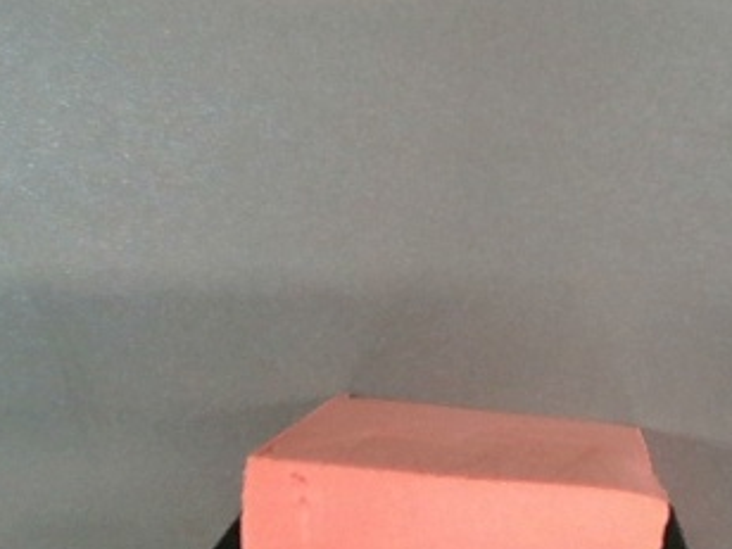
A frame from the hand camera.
point [46, 424] z distance from camera: 21 centimeters
depth reading for point [645, 512]: 13 centimeters
point [661, 51] distance from lens: 17 centimeters
point [165, 405] camera distance: 20 centimeters
point [661, 51] → point [638, 343] length: 6 centimeters
point [638, 343] z distance from camera: 18 centimeters
viewer distance to point [664, 184]: 17 centimeters
